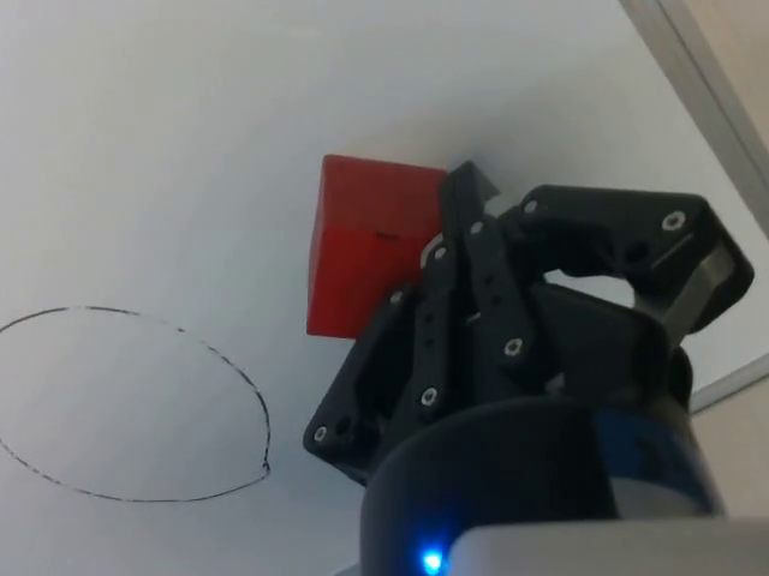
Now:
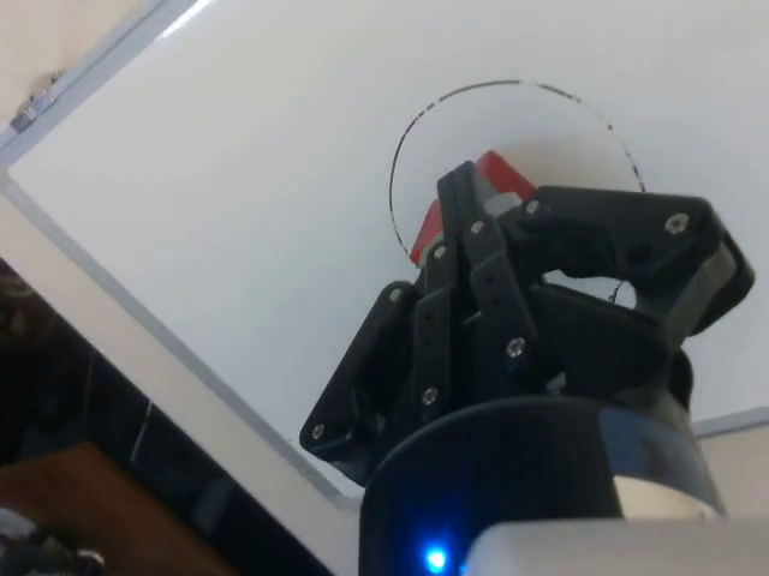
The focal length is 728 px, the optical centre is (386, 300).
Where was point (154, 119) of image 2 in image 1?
out of view
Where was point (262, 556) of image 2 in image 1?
out of view
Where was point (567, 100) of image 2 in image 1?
[125, 313]
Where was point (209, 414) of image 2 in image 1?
out of view
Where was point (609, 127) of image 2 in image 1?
[179, 328]
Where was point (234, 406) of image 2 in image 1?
out of view
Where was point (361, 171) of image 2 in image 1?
out of view
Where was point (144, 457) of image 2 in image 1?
out of view
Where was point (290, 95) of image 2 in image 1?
out of view
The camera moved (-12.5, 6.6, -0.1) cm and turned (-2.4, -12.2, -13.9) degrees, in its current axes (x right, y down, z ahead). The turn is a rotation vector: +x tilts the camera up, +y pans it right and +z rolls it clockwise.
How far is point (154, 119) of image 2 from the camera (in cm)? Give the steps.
Same point in image 1: out of view, so can't triangulate
Depth: about 41.2 cm
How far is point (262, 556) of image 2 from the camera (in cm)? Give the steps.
Same point in image 1: out of view, so can't triangulate
Depth: about 87.7 cm
